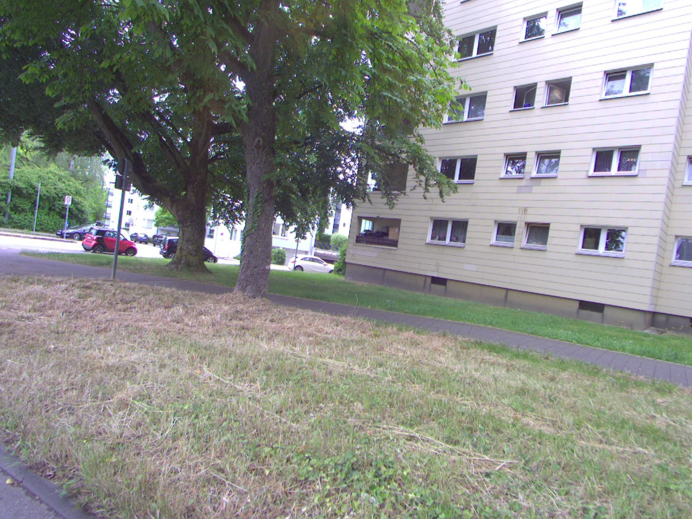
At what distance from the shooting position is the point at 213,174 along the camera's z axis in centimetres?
1943

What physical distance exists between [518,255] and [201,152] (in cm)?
1251

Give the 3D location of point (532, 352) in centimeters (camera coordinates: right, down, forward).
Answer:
(315, 151, 713)

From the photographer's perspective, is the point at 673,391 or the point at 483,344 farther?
the point at 483,344

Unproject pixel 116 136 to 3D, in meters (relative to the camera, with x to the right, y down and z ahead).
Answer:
(-7.33, -3.75, 13.85)

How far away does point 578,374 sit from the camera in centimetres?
571

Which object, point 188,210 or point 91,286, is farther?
point 188,210

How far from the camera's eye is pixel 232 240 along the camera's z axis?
48.4 meters

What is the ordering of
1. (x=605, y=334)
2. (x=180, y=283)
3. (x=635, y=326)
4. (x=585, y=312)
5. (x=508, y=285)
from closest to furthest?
(x=605, y=334), (x=180, y=283), (x=635, y=326), (x=585, y=312), (x=508, y=285)

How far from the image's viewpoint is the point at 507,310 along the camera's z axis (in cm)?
1479

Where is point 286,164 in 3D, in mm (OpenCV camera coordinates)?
(-1077, -1636, 7759)

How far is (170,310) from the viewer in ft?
22.4

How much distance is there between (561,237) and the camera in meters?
15.4

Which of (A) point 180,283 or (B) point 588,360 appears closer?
(B) point 588,360

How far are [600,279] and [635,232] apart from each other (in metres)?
1.80

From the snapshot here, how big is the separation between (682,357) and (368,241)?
14.8 meters

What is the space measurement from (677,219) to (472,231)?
6.93m

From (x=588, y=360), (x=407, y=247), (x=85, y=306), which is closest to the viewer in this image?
(x=85, y=306)

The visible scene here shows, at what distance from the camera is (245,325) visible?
624 cm

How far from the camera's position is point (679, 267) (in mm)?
14209

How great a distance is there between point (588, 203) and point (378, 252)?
9.53m

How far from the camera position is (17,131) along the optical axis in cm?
1538

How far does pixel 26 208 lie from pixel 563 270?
4252 centimetres
